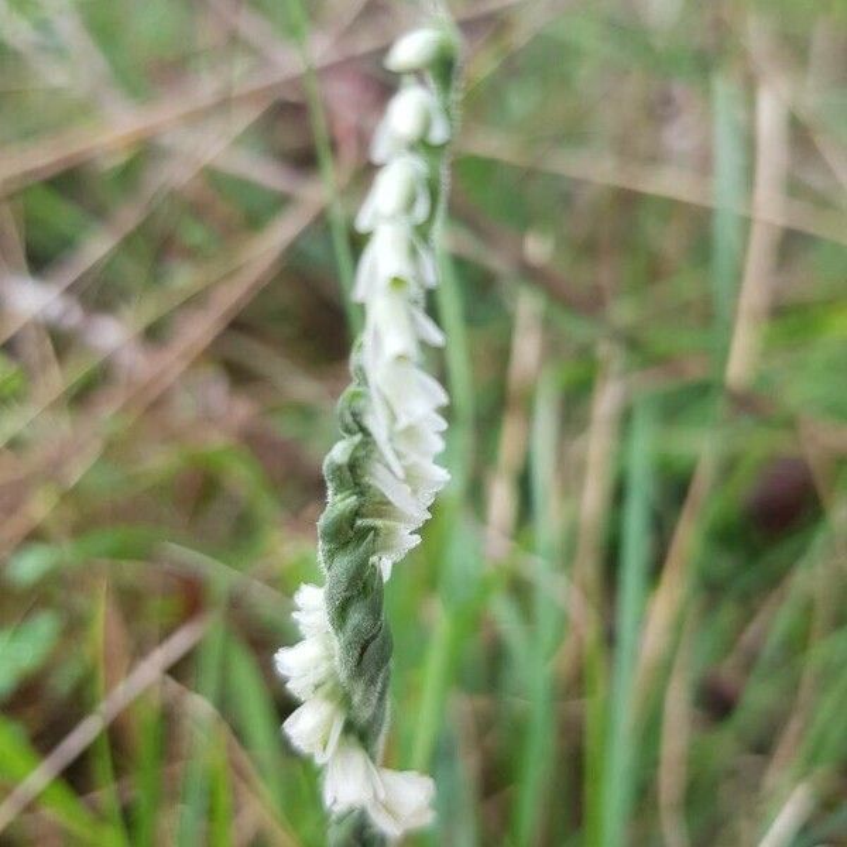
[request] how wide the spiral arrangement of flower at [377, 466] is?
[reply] 0.9 cm
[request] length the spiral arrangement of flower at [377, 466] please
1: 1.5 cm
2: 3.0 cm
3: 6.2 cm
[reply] 3
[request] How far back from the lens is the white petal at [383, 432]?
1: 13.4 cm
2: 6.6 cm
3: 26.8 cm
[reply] 1
